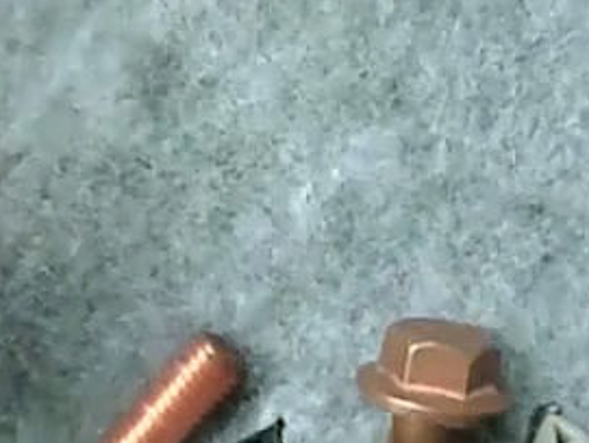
Prompt: How far is point (x=196, y=372) from me, looking through this camera (centimetres)? Answer in JSON.
Response: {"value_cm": 13.5}

Prompt: How far is point (x=555, y=157) from me, looking through this camera (centimetres)? Answer in JSON.
Response: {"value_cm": 13.1}

Prompt: How far is point (x=177, y=387) from me, looking through this camera (centimetres)? Answer in JSON.
Response: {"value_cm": 13.6}

Prompt: How far is point (x=529, y=365) from me, looking through this camera (centimetres)? Answer in JSON.
Response: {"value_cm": 13.2}

Prompt: How far is point (x=555, y=396) from me, looking through this camera (centimetres)? Answer in JSON.
Response: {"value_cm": 13.2}

Prompt: How far is point (x=429, y=87) from me, looking through this camera (centimetres)? Answer in JSON.
Response: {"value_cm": 13.4}

Prompt: From the camera's point of view, is point (x=583, y=287) more than 20 cm away? Answer in JSON.
Response: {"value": false}

Prompt: Between point (x=429, y=87) and point (x=529, y=365), what's the distance (centimetres)? Answer in JSON.
Response: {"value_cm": 4.0}

